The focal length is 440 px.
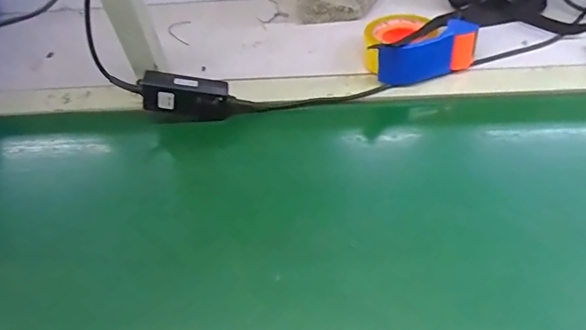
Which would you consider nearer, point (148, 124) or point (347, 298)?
point (148, 124)

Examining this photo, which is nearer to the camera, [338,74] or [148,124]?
[148,124]

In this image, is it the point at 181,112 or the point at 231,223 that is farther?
the point at 231,223

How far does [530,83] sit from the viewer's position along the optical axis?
0.648m

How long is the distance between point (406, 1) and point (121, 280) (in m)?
0.695

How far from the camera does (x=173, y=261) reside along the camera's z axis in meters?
0.770

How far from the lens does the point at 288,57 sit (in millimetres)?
716

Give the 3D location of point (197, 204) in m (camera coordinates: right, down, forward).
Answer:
(-0.161, 0.066, 0.749)

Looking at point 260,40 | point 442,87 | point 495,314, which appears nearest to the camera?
point 442,87

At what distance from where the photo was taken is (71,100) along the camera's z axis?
0.707 metres

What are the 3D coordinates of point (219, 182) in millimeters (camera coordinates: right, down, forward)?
(-122, 29, 737)

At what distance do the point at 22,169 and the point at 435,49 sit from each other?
638mm

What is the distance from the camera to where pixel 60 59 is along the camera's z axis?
0.805 meters

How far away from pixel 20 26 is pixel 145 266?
414 mm

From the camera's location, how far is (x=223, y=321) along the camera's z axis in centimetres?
82.0

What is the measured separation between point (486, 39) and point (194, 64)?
473mm

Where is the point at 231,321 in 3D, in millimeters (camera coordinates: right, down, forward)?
(-116, 292, 830)

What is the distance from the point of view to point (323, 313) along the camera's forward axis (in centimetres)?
87.2

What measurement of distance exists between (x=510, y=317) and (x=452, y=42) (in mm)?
525

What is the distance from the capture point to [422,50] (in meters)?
0.619

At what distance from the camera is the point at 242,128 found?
678 millimetres

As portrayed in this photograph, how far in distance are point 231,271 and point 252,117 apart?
31.2cm

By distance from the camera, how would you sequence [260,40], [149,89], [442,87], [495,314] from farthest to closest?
[495,314], [260,40], [442,87], [149,89]
